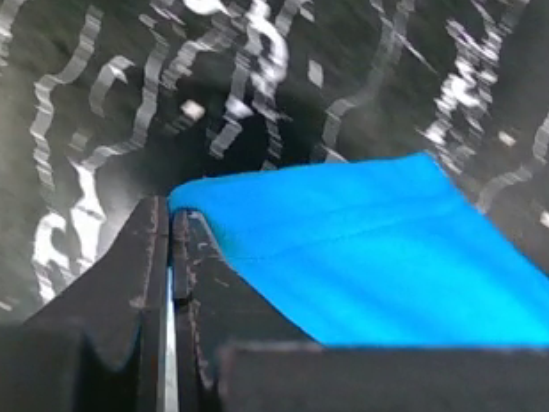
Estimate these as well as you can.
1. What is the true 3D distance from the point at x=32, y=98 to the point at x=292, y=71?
4.6 inches
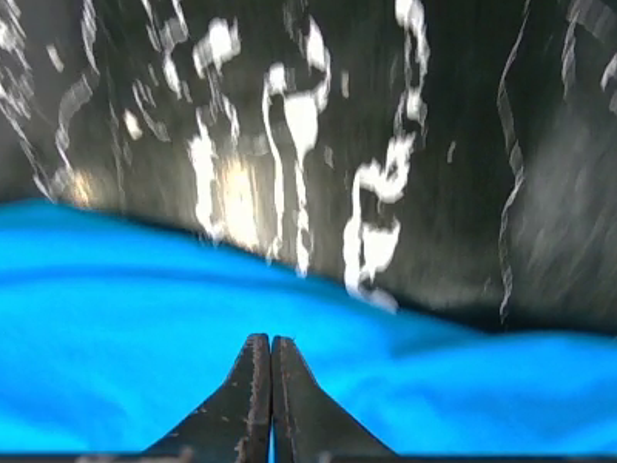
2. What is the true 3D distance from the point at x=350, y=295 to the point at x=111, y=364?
4.8 inches
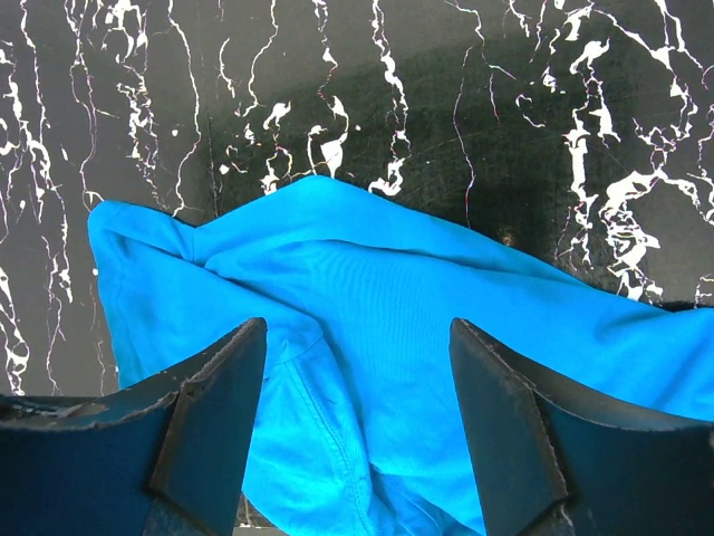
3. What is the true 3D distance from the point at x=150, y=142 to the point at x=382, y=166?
6.9 inches
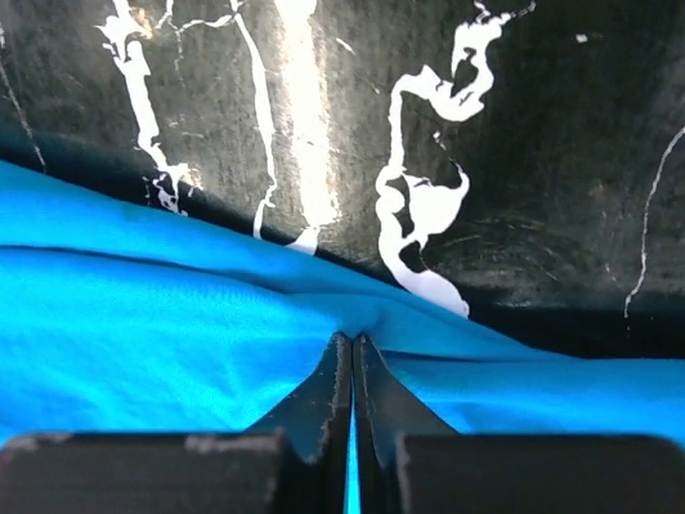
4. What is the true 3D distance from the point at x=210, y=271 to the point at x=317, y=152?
1.9 inches
